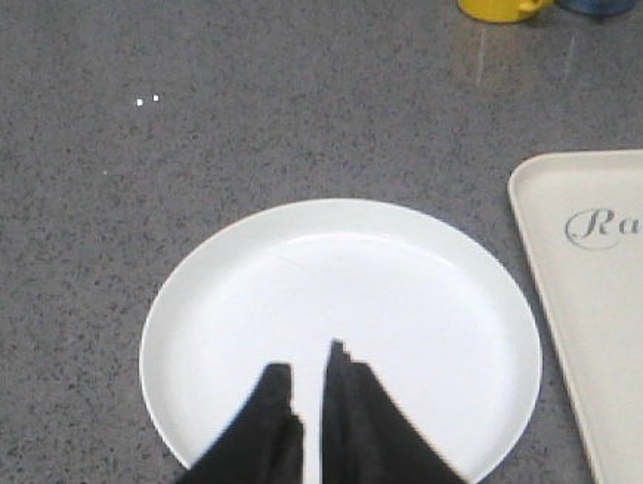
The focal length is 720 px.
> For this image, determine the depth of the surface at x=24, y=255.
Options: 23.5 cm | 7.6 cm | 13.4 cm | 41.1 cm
41.1 cm
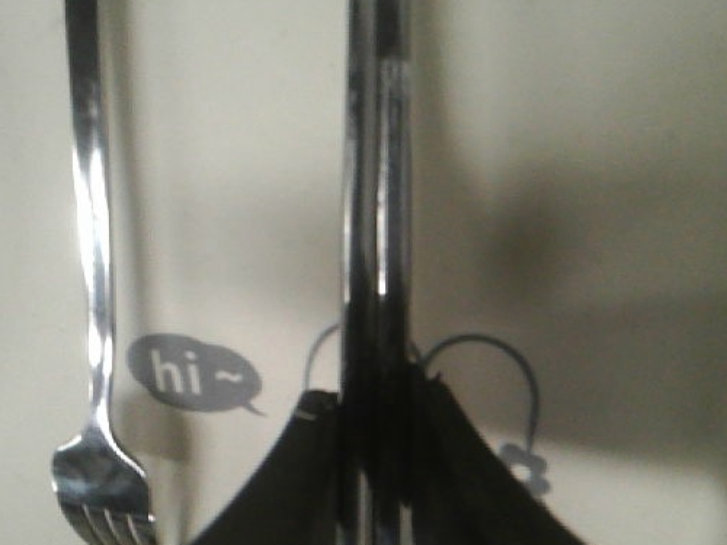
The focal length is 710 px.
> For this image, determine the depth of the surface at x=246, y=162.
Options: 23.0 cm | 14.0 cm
14.0 cm
